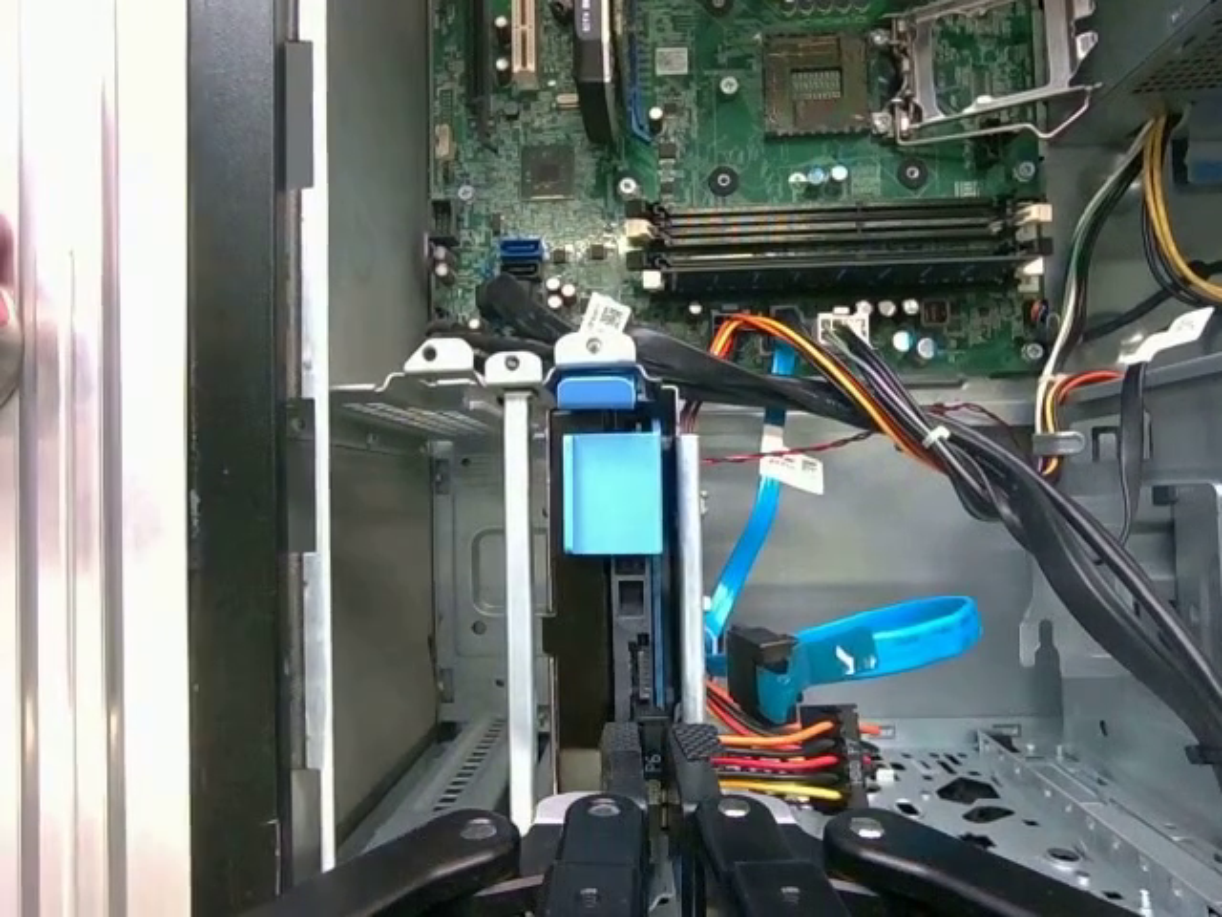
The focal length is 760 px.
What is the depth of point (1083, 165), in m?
0.305
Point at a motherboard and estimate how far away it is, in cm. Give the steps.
Position in the image: (694, 161)
Edge pixels: (432, 188), (1041, 188)
Apparent size = 1041 - 432 = 609 px
Real size ≈ 24.4 cm
Depth = focal length · real size / apparent size = 760 · 24.4 / 609 = 30.4 cm
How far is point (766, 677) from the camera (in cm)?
17.9
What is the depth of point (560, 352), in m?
0.163
